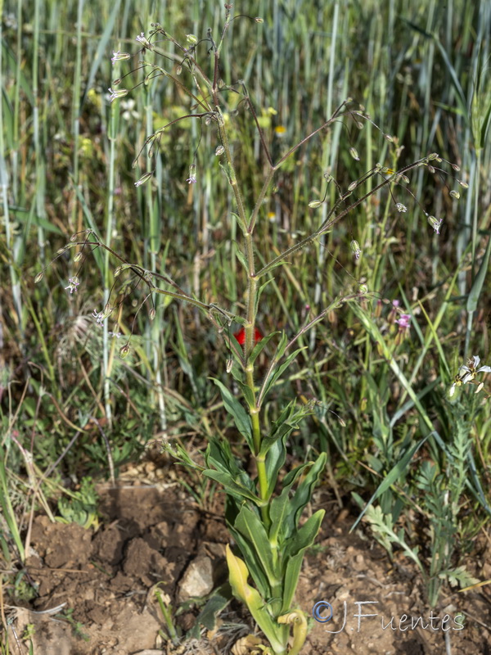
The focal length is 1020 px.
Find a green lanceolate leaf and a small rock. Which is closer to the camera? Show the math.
Green lanceolate leaf: at (299, 554), depth ≈ 71.2 cm
Small rock: at (196, 580), depth ≈ 80.7 cm
Comparison: 71.2 < 80.7
Closer: green lanceolate leaf
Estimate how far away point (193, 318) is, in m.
1.04
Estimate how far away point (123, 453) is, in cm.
90.7
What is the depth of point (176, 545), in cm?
84.7
